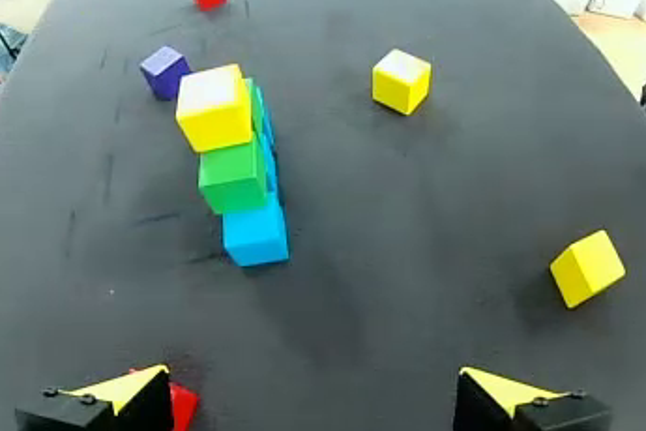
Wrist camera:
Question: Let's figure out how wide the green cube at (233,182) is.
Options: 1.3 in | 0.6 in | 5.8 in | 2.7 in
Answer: 1.3 in

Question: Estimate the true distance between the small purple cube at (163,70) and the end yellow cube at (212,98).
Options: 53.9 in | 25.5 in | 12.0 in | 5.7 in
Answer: 5.7 in

